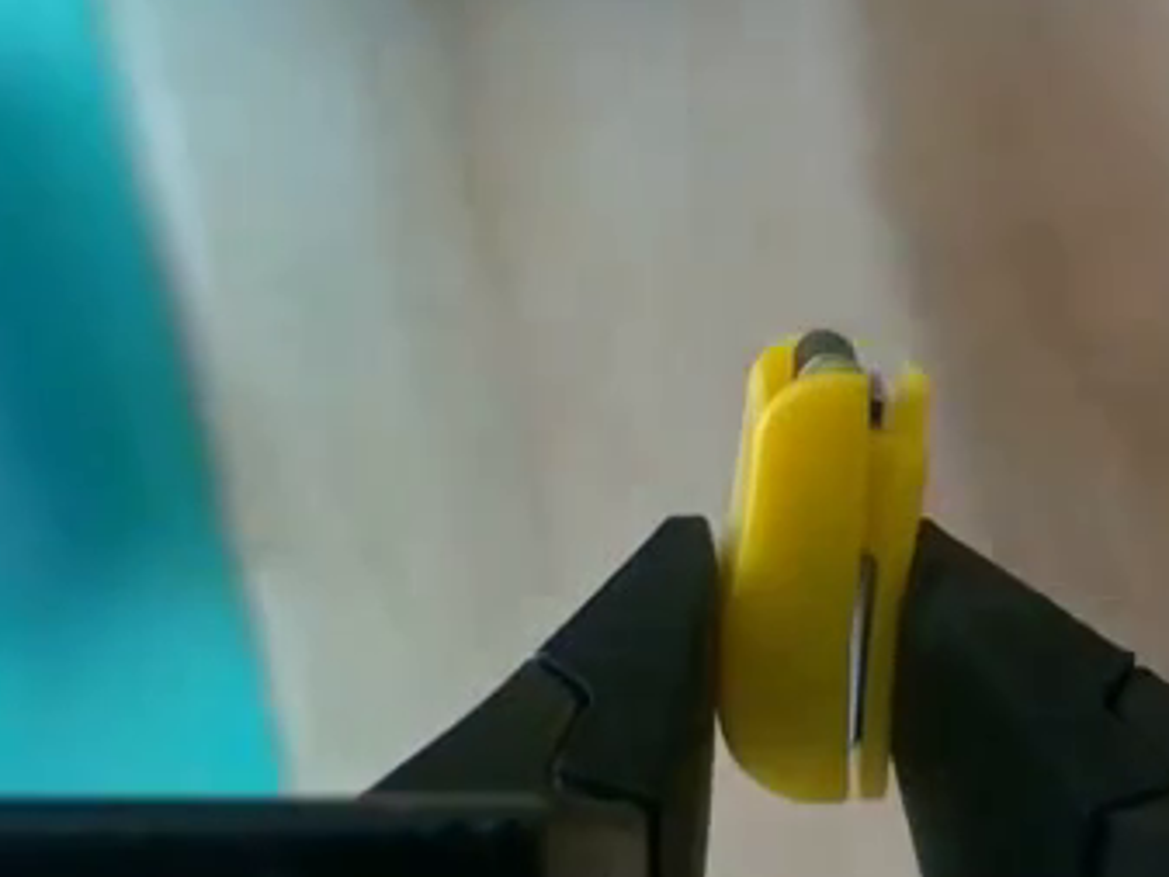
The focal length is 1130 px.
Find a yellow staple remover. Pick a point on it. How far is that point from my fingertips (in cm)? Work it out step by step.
Where the fingertips would meet: pixel (798, 595), depth ~ 11.0 cm
Yellow staple remover: pixel (806, 615), depth ~ 9.1 cm
Forward = object depth - fingertip depth = 9.1 - 11.0 = -1.9 cm
Right of the fingertips ~ -0.1 cm
Down from the fingertips ~ -0.1 cm
Total distance = sqrt(forward**2 + right**2 + down**2) = sqrt((-1.9)**2 + (-0.1)**2 + (-0.1)**2) = 1.9 cm
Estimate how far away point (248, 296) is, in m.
0.215
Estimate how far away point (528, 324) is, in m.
0.187
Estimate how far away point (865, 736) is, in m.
0.095
